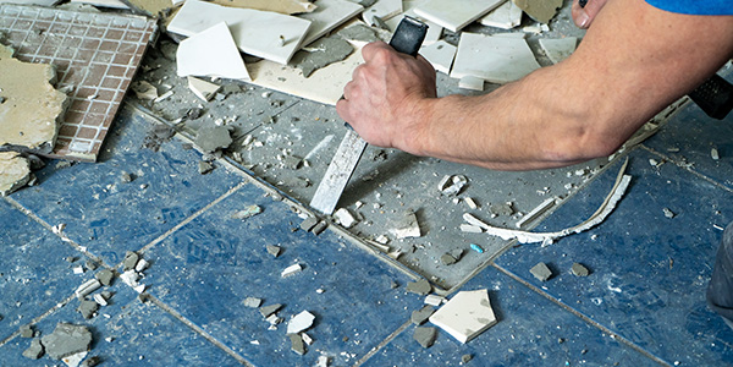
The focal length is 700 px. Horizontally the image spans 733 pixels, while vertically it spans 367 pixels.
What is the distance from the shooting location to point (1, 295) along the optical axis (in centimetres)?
196

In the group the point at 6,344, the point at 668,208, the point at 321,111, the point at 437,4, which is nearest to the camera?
the point at 6,344

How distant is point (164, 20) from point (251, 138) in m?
0.86

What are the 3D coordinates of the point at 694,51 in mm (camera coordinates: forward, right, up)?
(1220, 570, 228)

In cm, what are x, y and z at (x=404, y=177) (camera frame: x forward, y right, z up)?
(233, 13, 2)

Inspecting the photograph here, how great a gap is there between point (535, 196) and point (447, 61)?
0.80m

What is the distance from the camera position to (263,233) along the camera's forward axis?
7.00ft

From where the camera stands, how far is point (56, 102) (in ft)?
8.34

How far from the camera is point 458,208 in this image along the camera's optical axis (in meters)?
2.22

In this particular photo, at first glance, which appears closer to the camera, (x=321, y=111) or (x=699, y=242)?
(x=699, y=242)

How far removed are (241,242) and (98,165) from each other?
2.16 feet

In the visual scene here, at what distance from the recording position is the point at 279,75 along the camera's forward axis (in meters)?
2.78

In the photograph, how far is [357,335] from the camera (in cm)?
184

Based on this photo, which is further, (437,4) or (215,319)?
(437,4)

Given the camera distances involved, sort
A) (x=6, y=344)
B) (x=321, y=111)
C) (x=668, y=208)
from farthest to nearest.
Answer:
1. (x=321, y=111)
2. (x=668, y=208)
3. (x=6, y=344)

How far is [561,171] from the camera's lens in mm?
2336

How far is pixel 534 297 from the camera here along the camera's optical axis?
76.3 inches

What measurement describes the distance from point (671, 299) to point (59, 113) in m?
2.09

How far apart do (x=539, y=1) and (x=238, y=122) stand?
57.8 inches

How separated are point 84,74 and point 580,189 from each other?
74.5 inches

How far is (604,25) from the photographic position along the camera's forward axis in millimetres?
1303

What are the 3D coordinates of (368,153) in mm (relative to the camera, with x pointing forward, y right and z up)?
(2426, 6, 103)

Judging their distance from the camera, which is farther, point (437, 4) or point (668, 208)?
point (437, 4)
